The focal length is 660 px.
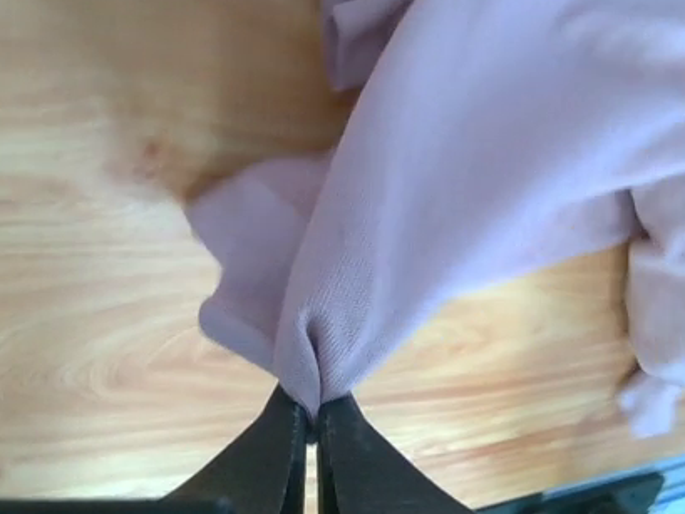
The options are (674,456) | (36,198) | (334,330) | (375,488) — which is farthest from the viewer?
(674,456)

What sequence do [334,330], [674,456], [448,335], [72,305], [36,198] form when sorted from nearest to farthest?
[334,330] < [36,198] < [72,305] < [448,335] < [674,456]

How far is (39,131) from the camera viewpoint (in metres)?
0.256

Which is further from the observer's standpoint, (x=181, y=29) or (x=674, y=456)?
(x=674, y=456)

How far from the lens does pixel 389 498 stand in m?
0.076

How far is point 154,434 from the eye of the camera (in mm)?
344

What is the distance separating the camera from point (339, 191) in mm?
151

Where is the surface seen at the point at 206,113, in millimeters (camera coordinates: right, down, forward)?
(-60, -63, 286)

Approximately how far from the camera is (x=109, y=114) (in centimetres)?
26.7

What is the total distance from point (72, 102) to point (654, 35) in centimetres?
21.8

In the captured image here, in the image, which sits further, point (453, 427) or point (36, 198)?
point (453, 427)

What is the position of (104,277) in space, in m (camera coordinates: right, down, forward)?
(-0.109, 0.009, 0.294)

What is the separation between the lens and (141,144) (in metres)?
0.278

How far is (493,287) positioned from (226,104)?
0.219m

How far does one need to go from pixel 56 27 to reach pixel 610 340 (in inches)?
17.63

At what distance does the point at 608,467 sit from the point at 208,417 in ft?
1.408

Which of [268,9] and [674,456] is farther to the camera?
[674,456]

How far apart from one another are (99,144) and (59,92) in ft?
0.084

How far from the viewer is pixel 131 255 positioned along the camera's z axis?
29.6 centimetres

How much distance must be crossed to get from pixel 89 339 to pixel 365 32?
0.619 feet

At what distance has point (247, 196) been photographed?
0.294 m

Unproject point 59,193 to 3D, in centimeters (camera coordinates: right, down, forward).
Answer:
(-11.8, -2.7, 26.9)

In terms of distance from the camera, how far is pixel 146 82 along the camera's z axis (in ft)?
0.881
